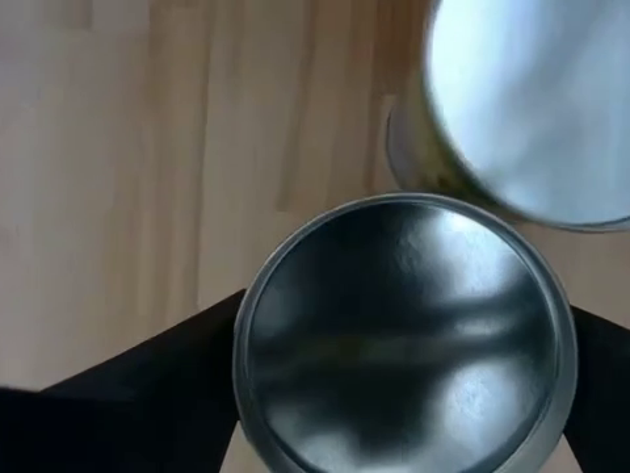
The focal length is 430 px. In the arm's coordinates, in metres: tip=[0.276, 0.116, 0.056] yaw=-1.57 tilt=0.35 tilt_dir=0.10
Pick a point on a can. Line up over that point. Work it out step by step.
Can: pixel (407, 334)
Going straight down, the gripper lands at: (401, 314)
Offset right in the picture ≈ 0.000 m
Offset up in the picture ≈ 0.000 m
Picture right, in the arm's axes = (cos(yaw), sin(yaw)) = (cos(-1.57), sin(-1.57)) = (0.001, -1.000)
Picture up, in the arm's axes = (-sin(yaw), cos(yaw)) = (1.000, 0.001)
Move = offset right × picture right + offset up × picture up = 0.000 × (0.001, -1.000) + 0.000 × (1.000, 0.001) = (0.000, 0.000) m
Target = tip + move = (0.276, 0.116) + (0.000, 0.000) = (0.276, 0.116) m
Length of the move = √(0.000² + 0.000²) = 0.000 m
Lined up already (within 0.02 m)? 0.000 < 0.02, so yes
